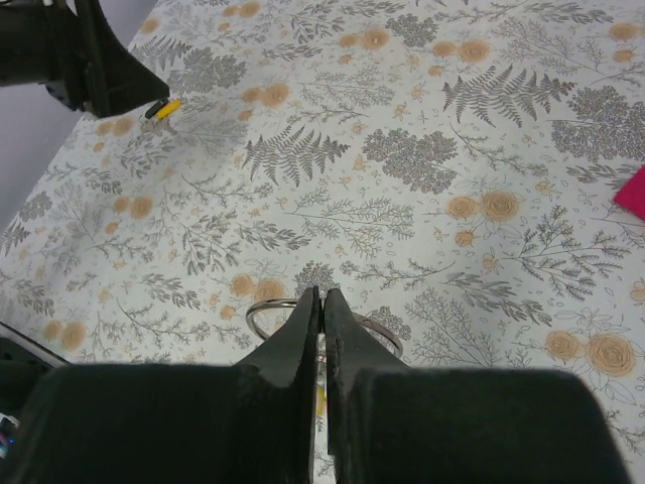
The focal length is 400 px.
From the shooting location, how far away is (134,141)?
64.9 centimetres

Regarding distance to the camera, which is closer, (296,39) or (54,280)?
(54,280)

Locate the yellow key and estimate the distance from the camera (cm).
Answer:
(166, 108), 65.6 cm

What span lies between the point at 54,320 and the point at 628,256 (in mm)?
717

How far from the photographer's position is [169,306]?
51.5 cm

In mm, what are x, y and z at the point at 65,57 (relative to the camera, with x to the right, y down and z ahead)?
(-212, -153, 316)

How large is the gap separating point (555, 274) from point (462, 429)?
437mm

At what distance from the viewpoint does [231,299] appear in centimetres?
49.4

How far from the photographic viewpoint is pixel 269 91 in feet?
2.000

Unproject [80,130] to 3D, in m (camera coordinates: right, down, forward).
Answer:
(-0.441, -0.208, 0.700)

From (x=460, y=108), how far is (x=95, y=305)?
56.2 cm

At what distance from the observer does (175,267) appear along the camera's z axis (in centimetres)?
53.4

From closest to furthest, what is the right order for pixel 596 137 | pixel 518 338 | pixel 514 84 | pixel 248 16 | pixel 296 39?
pixel 518 338, pixel 596 137, pixel 514 84, pixel 296 39, pixel 248 16

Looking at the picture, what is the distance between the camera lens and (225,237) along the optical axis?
0.530 meters

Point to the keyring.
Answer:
(264, 307)

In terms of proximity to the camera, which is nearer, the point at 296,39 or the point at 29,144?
the point at 296,39

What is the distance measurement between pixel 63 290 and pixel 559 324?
25.33 inches

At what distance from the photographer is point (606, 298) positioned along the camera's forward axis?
0.384m

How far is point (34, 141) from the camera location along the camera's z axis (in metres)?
0.715
